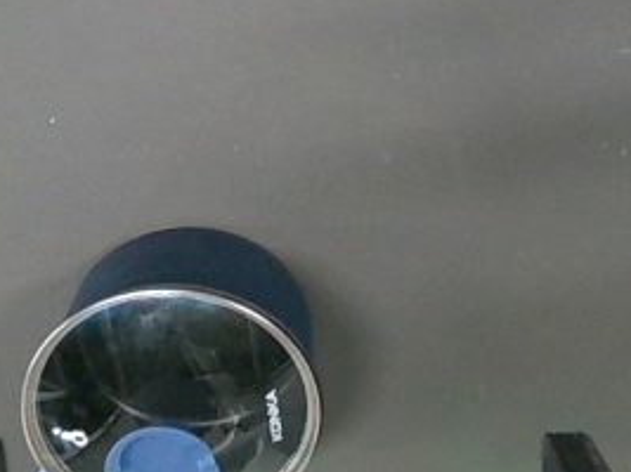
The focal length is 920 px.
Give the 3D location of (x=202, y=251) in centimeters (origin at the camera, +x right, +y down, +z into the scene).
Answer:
(-6.8, 0.8, 55.9)

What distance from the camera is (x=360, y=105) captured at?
1.794 ft

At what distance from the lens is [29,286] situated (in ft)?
1.975

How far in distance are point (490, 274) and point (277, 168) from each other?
0.157m

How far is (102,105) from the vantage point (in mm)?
545

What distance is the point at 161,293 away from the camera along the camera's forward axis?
1.656 feet

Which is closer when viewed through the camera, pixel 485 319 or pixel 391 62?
pixel 391 62

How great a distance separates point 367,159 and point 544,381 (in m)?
0.209

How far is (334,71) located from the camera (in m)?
0.537

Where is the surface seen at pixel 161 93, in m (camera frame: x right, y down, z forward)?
(-0.091, -0.086, 0.542)

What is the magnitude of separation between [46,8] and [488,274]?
1.050ft

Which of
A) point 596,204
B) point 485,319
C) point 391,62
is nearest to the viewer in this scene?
point 391,62

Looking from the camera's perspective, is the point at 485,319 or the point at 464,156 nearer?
the point at 464,156

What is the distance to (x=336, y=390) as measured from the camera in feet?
2.107

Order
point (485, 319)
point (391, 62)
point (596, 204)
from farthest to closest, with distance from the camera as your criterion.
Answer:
1. point (485, 319)
2. point (596, 204)
3. point (391, 62)

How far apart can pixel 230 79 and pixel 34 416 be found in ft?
0.743

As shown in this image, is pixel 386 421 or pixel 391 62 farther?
pixel 386 421

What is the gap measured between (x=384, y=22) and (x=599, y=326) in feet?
0.846

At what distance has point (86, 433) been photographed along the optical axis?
0.558m

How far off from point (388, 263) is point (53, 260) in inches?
8.46

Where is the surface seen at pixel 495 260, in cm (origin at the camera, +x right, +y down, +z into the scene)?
(11.7, 1.5, 59.6)

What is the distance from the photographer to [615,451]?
67.0 cm

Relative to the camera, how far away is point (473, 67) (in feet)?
1.760
